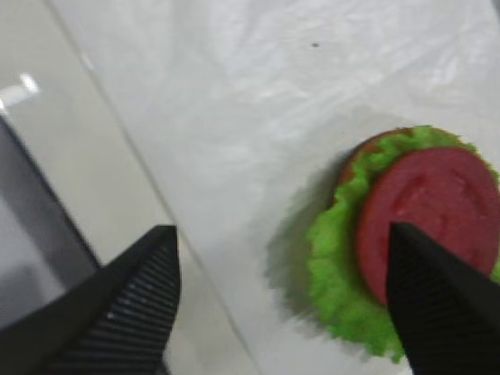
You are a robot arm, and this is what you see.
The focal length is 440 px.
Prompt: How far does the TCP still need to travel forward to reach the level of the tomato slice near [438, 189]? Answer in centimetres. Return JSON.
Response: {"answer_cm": 7.9}

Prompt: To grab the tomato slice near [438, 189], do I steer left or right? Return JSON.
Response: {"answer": "right"}

